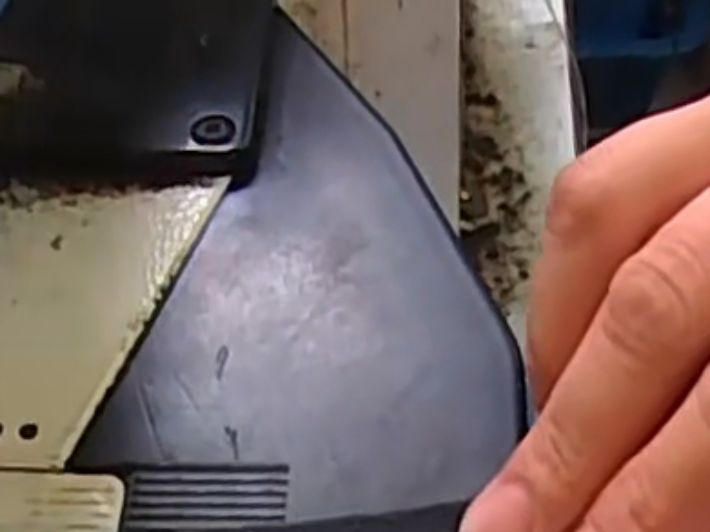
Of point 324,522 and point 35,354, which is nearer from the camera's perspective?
point 324,522

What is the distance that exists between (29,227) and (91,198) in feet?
0.045

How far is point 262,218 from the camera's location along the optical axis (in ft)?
0.848

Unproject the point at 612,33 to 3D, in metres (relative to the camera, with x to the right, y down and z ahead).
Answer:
(0.254, -0.229, 1.181)

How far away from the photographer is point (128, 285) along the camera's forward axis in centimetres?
25.0

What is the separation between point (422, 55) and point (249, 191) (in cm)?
12.2

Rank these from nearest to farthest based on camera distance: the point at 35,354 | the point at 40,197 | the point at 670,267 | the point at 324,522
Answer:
the point at 670,267 < the point at 324,522 < the point at 35,354 < the point at 40,197

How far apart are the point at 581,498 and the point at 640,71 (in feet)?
3.195

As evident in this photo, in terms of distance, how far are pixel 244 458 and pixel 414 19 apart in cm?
17.9

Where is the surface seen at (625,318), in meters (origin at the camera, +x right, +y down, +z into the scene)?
(0.041, 0.008, 0.182)

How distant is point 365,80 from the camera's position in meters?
0.359

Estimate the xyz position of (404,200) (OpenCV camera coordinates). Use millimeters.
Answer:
(11, -14, 262)

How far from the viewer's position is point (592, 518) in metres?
0.186

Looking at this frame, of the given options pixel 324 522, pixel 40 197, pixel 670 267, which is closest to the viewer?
pixel 670 267

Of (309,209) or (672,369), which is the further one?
(309,209)

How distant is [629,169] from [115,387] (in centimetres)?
10.5

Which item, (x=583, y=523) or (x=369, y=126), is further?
(x=369, y=126)

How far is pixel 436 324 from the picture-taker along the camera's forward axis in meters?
0.238

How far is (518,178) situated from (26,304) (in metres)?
0.288

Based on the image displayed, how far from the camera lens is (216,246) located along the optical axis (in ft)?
0.833

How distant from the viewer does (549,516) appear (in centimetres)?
19.1

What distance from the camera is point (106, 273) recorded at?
25.2cm

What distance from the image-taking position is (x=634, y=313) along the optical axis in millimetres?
181
